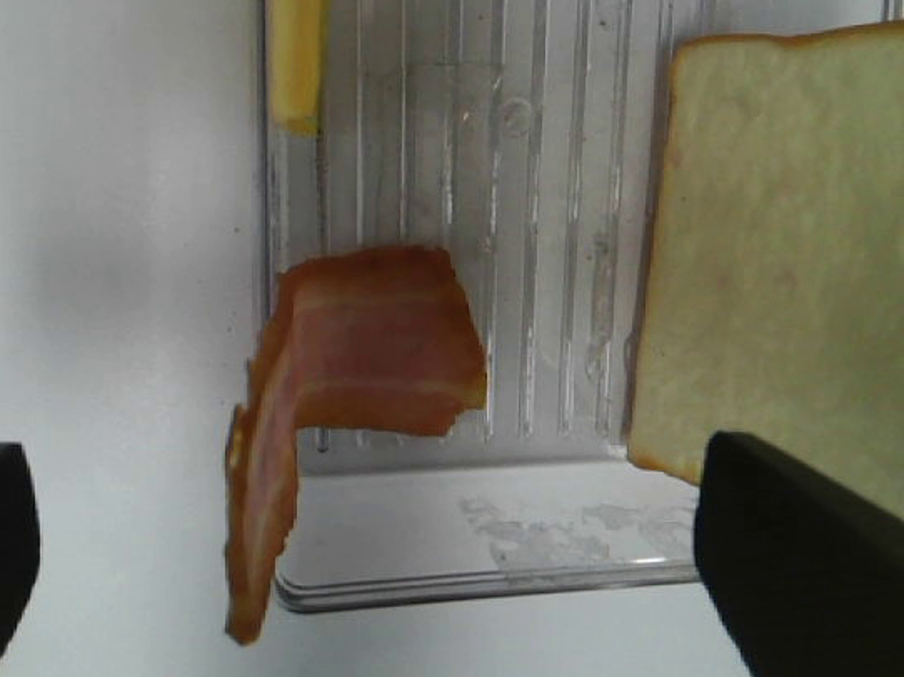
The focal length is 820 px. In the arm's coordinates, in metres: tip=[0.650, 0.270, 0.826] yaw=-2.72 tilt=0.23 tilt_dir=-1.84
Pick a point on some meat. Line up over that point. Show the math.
Meat: at (367, 346)
Spot straight below the gripper: (313, 349)
Error right in the picture ≈ 0.014 m
Error up in the picture ≈ -0.001 m
Picture right, in the arm's axes = (cos(yaw), sin(yaw)) = (cos(-2.72), sin(-2.72)) = (-0.912, -0.409)
Picture up, in the arm's axes = (-sin(yaw), cos(yaw)) = (0.409, -0.912)
Move = error right * picture right + error up * picture up = 0.014 * (-0.912, -0.409) + (-0.001) * (0.409, -0.912) = (-0.013, -0.005) m
New position = tip + move = (0.650, 0.270) + (-0.013, -0.005) = (0.637, 0.265) m
Length of the move = sqrt((-0.013)^2 + (-0.005)^2) = 0.014 m
Lined up to begin with (within 0.02 m)? 0.014 < 0.02, so yes
